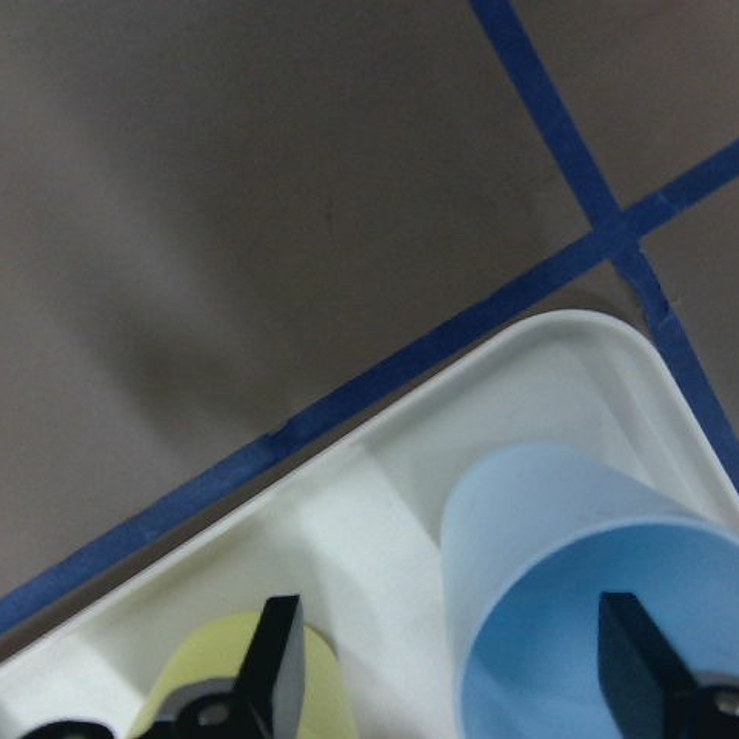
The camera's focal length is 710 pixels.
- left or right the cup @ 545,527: right
